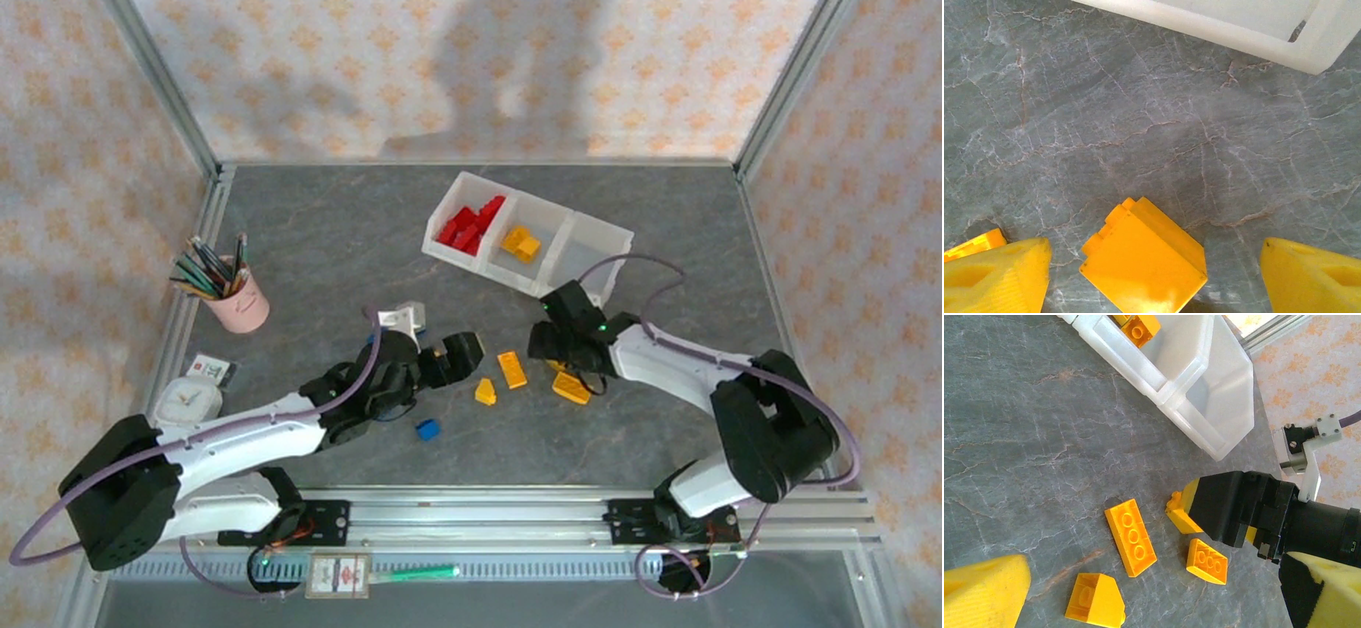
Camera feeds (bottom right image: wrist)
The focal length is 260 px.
1. From the wrist camera view, is the tray @ [1217, 413] on the gripper's left side?
no
2. Tell me how much farther the gripper must advance to line up with the tray @ [1217, 413]. Answer in mm. No need to be exact. Digits only.
330
